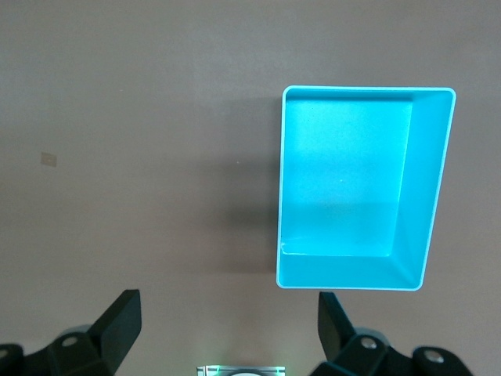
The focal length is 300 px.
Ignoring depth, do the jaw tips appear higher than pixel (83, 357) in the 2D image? Yes.
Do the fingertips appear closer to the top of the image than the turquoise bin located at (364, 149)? No.
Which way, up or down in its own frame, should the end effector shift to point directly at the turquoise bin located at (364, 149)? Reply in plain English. In gripper coordinates, pointing straight at the turquoise bin located at (364, 149) requires the gripper to move up.
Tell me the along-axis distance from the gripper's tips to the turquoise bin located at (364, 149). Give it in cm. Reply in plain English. The gripper's remaining advance to be level with the turquoise bin located at (364, 149) is 38.3 centimeters.
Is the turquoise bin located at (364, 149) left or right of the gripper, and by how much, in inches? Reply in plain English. The left/right displacement of the turquoise bin located at (364, 149) relative to the tool tip is 8.4 inches to the right.
